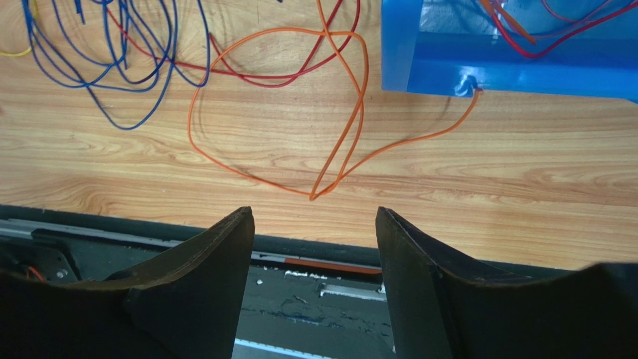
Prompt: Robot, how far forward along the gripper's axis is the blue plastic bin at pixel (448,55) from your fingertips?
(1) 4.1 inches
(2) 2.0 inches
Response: (2) 2.0 inches

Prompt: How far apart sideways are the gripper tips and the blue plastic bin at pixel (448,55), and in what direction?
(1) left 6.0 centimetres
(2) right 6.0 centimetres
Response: (2) right 6.0 centimetres

